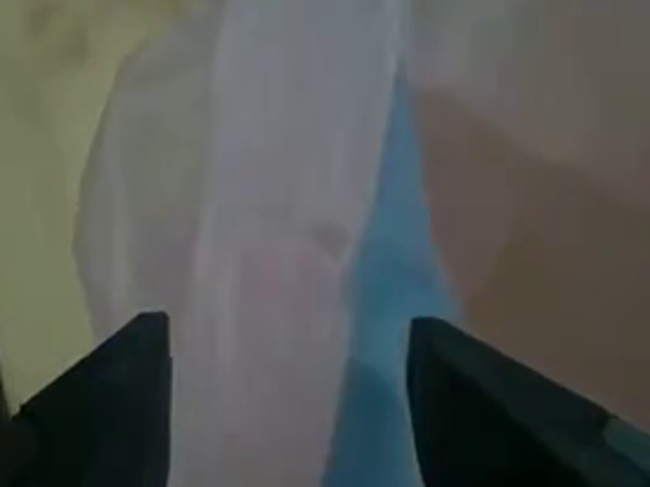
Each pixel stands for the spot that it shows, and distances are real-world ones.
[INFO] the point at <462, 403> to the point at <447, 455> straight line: 0.008 metres
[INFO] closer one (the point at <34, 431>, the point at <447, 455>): The point at <34, 431>
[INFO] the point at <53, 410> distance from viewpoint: 0.072 metres
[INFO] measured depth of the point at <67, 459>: 0.063 metres
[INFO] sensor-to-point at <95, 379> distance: 0.079 metres
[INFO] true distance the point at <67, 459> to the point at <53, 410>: 0.010 metres
